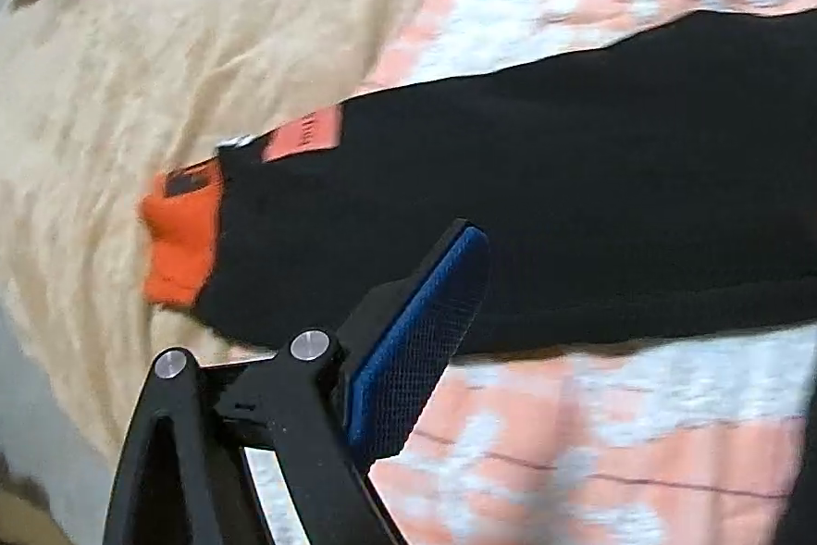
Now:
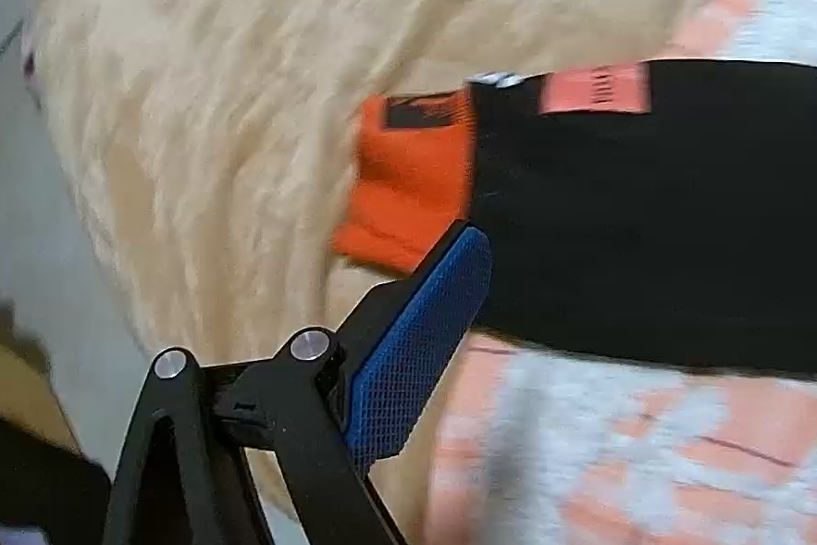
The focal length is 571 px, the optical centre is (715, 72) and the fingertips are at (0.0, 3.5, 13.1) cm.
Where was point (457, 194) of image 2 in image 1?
[209, 239]
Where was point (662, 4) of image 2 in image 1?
[368, 45]
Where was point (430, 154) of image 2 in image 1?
[193, 211]
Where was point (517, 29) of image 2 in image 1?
[264, 94]
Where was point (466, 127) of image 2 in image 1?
[216, 185]
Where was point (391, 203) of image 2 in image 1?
[169, 254]
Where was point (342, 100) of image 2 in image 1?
[148, 182]
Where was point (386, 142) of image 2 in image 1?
[164, 208]
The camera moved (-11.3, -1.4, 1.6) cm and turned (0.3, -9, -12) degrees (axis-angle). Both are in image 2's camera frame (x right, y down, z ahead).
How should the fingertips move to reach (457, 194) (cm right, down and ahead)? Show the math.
Match in image 1: (209, 239)
Lens distortion: too large to triangulate
Depth ≈ 18.6 cm
Right of the camera ≈ -9.2 cm
Down from the camera ≈ 4.4 cm
Offset = (right, down, depth) - fingertips = (-9.2, 4.4, 18.6) - (0.0, 3.5, 13.1) = (-9.2, 0.9, 5.5) cm
Would closing now pinch that exact spot? no
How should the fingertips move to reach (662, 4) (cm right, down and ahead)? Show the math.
Match in image 1: (368, 45)
Lens distortion: too large to triangulate
Depth ≈ 28.1 cm
Right of the camera = (x - centre x) · depth / focal length = (662 - 715) · 28.1 / 571 = -2.6 cm
Down from the camera = (y - centre y) · depth / focal length = (4 - 72) · 28.1 / 571 = -3.3 cm
Offset = (right, down, depth) - fingertips = (-2.6, -3.3, 28.1) - (0.0, 3.5, 13.1) = (-2.6, -6.8, 15.0) cm
Would closing now pinch that exact spot? no
